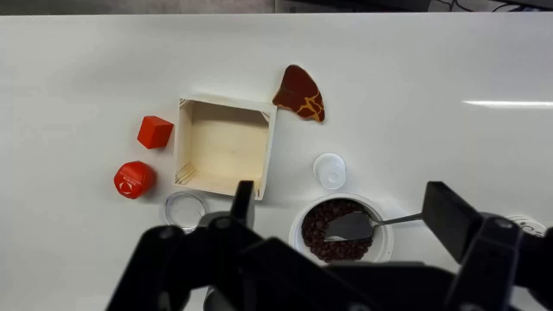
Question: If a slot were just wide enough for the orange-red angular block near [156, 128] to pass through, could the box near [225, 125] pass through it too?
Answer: No.

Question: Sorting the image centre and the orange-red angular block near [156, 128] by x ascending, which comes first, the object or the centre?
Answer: The object.

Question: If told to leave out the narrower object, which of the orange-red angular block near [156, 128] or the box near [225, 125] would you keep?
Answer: The box.

